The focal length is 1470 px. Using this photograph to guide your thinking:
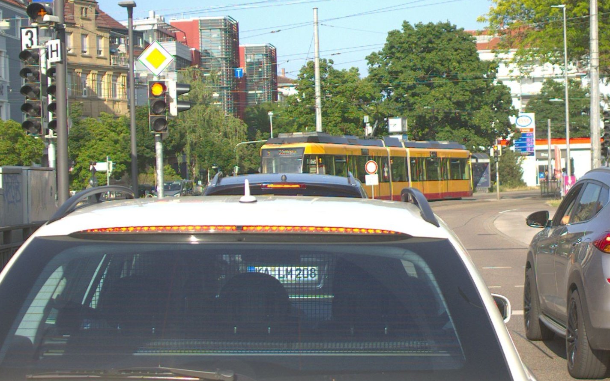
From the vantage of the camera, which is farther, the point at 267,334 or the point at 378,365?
the point at 378,365

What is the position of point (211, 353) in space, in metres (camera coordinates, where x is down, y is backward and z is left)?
(0.39, -3.52, 0.22)

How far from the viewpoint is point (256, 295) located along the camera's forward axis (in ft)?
11.9

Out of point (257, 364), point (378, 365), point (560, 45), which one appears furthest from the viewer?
point (560, 45)

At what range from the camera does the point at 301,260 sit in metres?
3.79

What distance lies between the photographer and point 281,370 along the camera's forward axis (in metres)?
3.63

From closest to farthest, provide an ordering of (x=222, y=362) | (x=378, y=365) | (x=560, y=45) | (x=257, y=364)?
(x=222, y=362) → (x=257, y=364) → (x=378, y=365) → (x=560, y=45)

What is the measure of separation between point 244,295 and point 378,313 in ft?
1.15

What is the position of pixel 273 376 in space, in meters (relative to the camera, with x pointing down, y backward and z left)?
(0.43, -3.43, 0.07)

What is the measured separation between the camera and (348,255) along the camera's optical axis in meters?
3.78

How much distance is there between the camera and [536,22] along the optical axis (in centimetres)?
7010

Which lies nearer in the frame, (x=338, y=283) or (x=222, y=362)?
(x=222, y=362)

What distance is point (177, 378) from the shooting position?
136 inches

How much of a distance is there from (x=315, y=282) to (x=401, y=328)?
266 mm

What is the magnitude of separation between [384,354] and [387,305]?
0.64 feet

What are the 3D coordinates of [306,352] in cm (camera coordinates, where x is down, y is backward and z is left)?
(39, -357, 0)

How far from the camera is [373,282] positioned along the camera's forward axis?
145 inches

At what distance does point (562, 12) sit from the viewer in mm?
68190

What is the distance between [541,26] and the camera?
71938 millimetres

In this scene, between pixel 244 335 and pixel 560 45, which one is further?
pixel 560 45

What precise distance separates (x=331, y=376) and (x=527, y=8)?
6832 centimetres

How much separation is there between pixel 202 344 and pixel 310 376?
26 centimetres

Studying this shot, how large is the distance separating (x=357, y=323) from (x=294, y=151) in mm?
57762
